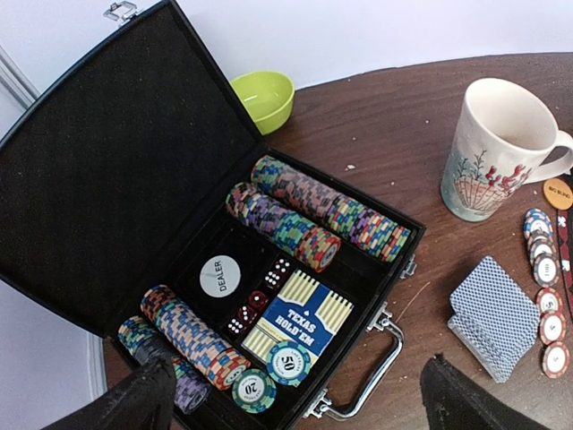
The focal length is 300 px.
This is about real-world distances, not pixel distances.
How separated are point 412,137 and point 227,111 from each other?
0.24 m

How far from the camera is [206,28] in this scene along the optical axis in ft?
1.09

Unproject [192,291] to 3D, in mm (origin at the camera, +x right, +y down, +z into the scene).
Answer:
(-112, 74, 310)

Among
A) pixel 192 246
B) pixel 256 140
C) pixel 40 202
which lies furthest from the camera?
pixel 256 140

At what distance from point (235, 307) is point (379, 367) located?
0.15 m

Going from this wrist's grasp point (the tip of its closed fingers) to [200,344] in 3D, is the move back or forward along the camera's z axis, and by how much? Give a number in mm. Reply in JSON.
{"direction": "forward", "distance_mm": 154}

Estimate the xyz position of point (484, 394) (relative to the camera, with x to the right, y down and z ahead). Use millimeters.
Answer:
(52, 47, 63)

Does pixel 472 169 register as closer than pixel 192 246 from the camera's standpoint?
Yes

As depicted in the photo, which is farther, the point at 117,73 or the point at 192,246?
the point at 192,246

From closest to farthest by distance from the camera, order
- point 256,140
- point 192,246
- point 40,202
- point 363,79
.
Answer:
point 40,202, point 192,246, point 256,140, point 363,79

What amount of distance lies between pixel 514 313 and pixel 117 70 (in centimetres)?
43.4

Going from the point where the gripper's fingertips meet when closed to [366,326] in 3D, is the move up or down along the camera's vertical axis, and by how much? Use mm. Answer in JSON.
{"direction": "down", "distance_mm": 37}

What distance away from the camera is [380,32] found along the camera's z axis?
0.39 meters

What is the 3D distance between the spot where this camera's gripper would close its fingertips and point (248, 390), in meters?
0.18

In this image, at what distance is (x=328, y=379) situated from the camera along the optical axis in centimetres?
22.9

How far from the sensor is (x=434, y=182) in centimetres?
33.4

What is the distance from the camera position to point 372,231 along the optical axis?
27.2 centimetres

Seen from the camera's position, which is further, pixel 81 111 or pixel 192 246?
pixel 192 246

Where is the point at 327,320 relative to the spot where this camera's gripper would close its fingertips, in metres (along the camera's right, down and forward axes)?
(0.028, 0.033, 0.164)

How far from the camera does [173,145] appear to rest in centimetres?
28.2

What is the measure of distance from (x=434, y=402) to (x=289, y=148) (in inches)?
13.86

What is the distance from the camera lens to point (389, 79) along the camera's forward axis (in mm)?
428

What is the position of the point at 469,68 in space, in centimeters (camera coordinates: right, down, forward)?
(30.8, -27.4, 42.3)

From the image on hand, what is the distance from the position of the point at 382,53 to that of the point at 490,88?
251mm

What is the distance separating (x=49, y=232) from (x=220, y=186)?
7.44 inches

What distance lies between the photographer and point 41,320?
277 mm

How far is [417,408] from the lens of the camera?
0.756ft
